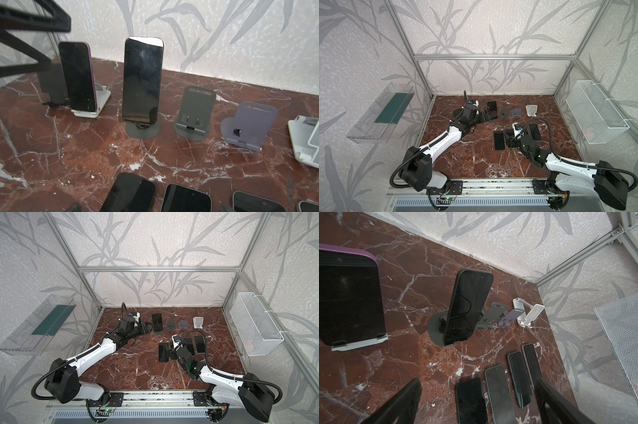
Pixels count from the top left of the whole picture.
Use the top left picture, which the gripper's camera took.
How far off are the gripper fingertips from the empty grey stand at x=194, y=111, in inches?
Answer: 9.2
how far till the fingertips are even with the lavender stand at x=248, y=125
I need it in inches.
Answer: 7.3
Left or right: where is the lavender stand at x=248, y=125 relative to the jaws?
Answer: right
